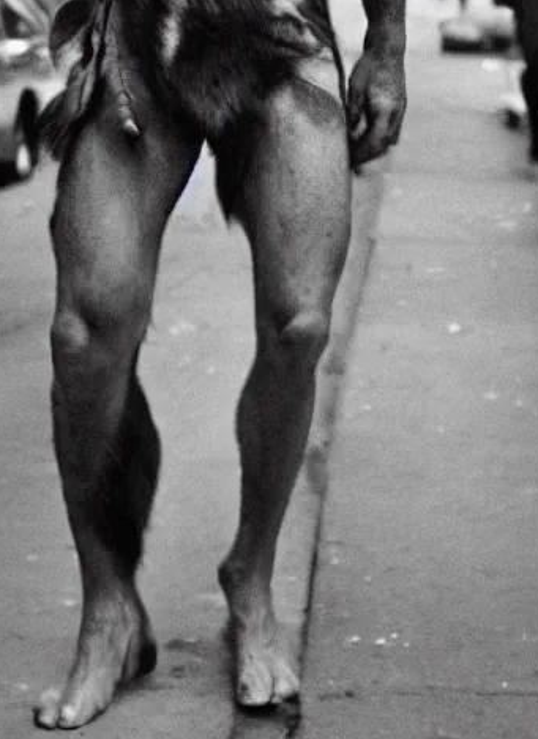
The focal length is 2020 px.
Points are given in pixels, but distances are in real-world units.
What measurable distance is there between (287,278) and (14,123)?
11.4 metres

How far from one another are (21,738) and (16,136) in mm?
11538

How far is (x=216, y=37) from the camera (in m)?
3.93

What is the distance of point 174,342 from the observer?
8316mm

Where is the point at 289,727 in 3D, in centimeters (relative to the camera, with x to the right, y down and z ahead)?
(4, 71, 404)

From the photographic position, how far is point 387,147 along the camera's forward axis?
4.28 m

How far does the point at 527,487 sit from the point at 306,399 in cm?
202

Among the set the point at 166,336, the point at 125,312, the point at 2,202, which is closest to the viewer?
the point at 125,312

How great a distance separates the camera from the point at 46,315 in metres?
9.09

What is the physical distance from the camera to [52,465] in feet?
20.5

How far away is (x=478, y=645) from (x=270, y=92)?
140 centimetres

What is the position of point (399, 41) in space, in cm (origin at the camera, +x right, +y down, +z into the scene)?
(28, -69, 425)

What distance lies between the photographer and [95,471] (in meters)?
4.05

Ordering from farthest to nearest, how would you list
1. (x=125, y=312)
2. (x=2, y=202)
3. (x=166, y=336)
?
1. (x=2, y=202)
2. (x=166, y=336)
3. (x=125, y=312)

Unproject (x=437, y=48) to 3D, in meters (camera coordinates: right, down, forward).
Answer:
(3.17, -6.04, 37.76)

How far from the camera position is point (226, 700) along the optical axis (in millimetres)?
4149

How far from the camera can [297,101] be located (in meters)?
3.97

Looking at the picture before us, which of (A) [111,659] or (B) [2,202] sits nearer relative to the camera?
(A) [111,659]

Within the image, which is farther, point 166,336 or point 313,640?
point 166,336

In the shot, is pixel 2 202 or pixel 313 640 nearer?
pixel 313 640

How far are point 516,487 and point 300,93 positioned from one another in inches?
90.3

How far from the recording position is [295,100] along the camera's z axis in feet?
13.0

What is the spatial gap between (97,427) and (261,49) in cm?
82
